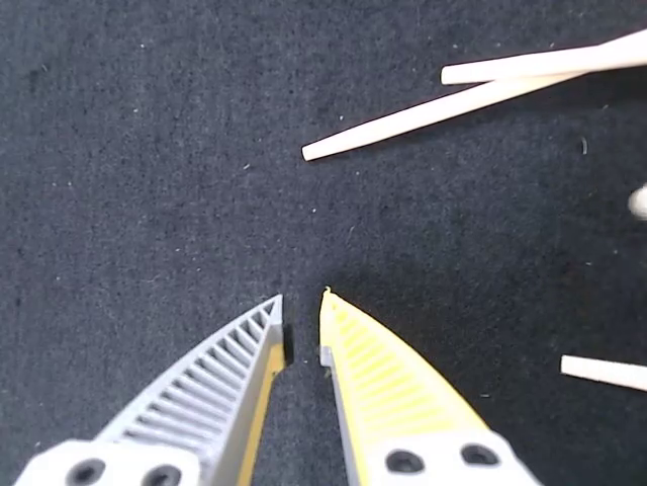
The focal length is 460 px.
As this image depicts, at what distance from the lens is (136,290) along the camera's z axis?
14.5 cm

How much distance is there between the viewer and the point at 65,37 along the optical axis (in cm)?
15.4

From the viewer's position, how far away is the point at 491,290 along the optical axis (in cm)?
12.4

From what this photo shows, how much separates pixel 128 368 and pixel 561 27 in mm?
159

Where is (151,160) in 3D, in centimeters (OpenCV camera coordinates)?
(-5.1, -2.4, 14.6)

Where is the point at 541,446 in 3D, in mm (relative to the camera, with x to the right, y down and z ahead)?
(60, 55, 121)

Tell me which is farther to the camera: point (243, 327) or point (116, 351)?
point (116, 351)

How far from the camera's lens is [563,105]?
122mm

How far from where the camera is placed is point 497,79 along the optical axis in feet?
0.406

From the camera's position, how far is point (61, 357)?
15.0 cm

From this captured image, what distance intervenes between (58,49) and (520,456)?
0.187 m

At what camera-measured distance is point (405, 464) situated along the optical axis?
0.241 feet

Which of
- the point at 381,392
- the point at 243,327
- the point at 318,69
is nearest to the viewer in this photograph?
the point at 381,392

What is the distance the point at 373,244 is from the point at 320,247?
15 mm

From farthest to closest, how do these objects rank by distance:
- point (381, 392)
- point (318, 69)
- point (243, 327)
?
point (318, 69), point (243, 327), point (381, 392)

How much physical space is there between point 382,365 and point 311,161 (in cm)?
6.4

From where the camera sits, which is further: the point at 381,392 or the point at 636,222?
the point at 636,222

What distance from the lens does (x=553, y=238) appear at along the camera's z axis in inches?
4.79

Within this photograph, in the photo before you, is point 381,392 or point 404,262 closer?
point 381,392

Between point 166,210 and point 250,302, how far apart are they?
0.039 meters

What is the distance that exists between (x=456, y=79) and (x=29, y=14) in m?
0.143

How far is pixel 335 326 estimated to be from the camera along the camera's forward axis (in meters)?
0.112

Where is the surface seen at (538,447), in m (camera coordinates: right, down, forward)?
(0.059, 0.055, 0.121)
